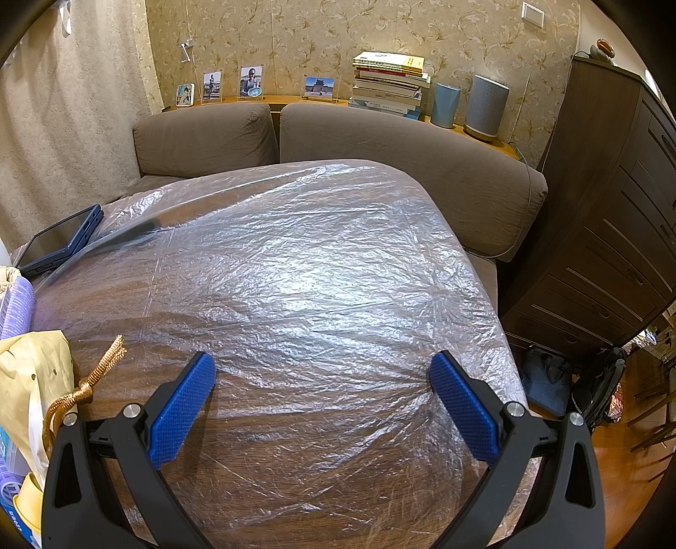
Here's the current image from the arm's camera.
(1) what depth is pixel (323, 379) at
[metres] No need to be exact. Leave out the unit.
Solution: 0.11
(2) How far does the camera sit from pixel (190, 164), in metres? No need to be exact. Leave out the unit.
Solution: 1.00
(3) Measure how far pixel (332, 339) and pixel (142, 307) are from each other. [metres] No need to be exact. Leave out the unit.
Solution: 0.11
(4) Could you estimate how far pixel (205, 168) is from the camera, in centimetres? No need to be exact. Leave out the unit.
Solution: 100
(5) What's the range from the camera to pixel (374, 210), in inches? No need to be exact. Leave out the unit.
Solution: 7
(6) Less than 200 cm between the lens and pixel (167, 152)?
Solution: yes
